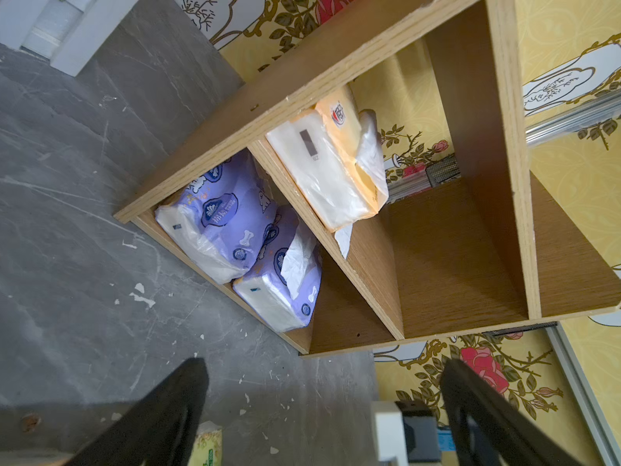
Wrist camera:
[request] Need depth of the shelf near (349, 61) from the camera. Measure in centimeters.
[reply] 13.7 centimeters
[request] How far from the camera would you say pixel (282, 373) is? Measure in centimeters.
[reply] 38.1 centimeters
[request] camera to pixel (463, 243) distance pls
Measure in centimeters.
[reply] 37.9 centimeters
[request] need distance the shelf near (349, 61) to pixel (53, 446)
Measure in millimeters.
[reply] 294 millimeters
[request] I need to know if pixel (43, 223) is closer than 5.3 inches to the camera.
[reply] No
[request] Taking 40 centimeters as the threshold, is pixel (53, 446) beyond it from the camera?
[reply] No
